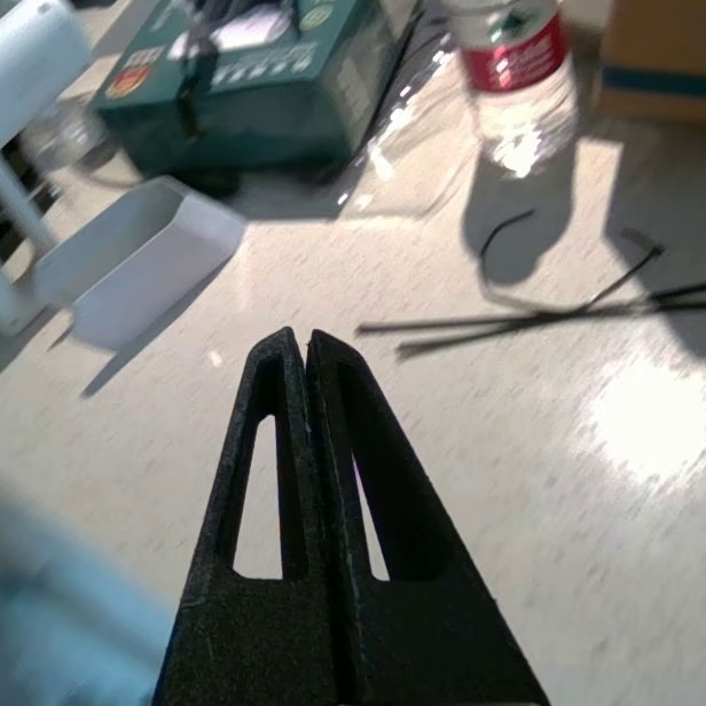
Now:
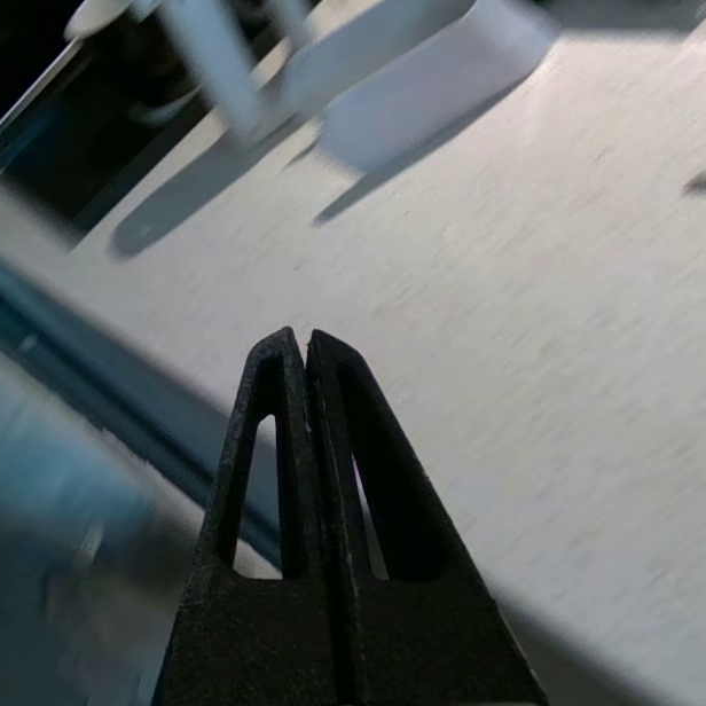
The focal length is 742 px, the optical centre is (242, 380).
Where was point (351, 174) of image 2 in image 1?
[105, 352]
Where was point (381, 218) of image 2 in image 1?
[137, 386]
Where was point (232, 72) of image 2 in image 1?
out of view
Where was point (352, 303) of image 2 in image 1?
[126, 462]
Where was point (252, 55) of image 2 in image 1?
out of view
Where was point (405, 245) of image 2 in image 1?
[161, 407]
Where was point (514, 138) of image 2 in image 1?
[229, 307]
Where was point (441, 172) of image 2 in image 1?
[179, 341]
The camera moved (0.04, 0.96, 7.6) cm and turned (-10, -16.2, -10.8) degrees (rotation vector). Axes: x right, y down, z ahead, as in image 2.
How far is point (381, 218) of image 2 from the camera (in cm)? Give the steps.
Same point in image 1: (137, 386)
Lens distortion: small
With the camera's turn undone = (137, 386) rotated by (10, 16.2, 10.8) degrees = (361, 255)
Parallax in y = 255 - 218 = 37 px
Pixels from centre = 255 - 380 = -125 px
Depth = (focal length · move down - pixels from centre · move ahead) / parallax = (742 · 0.96 - (-125) · 7.6) / 37 = (712.32 - (-950)) / 37 = 1662.32 / 37 = 44.9 cm
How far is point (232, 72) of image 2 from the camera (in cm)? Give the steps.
Same point in image 1: out of view, so can't triangulate
Estimated depth ≈ 55.4 cm
